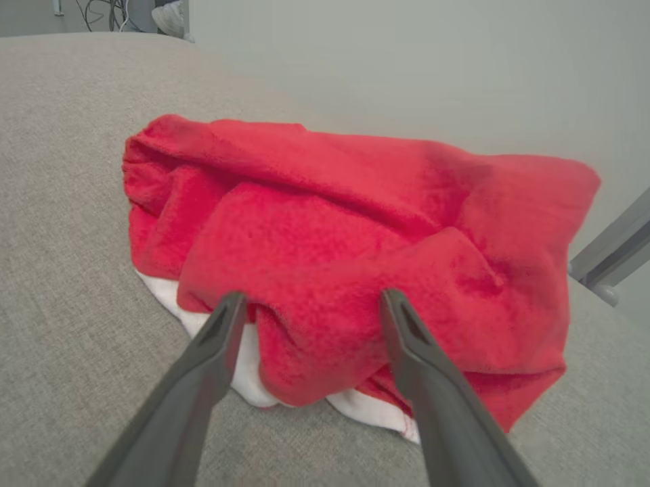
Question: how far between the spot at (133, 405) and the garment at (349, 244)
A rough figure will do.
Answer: Roughly 10 cm

